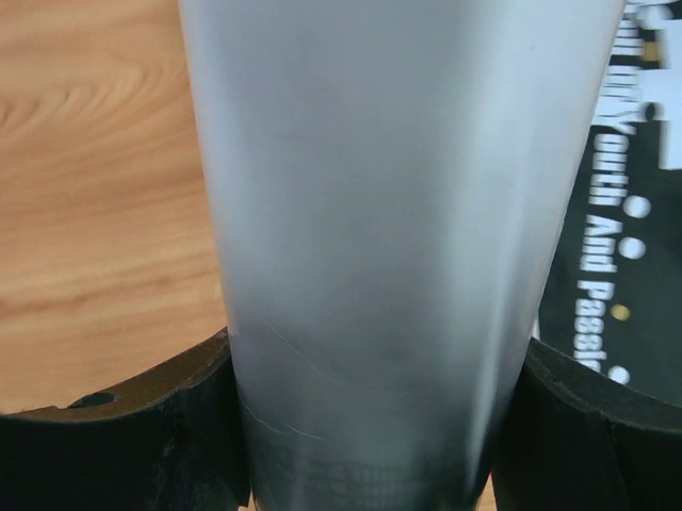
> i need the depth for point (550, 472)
Around 0.080 m
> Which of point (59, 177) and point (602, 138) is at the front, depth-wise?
Point (602, 138)
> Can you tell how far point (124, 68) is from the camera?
Around 0.288 m
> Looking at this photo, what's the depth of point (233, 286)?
Around 0.080 m
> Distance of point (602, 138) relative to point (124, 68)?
Around 0.284 m
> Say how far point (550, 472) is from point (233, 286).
Around 0.065 m
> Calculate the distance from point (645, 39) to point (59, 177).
Around 0.355 m
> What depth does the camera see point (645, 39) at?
Around 0.241 m
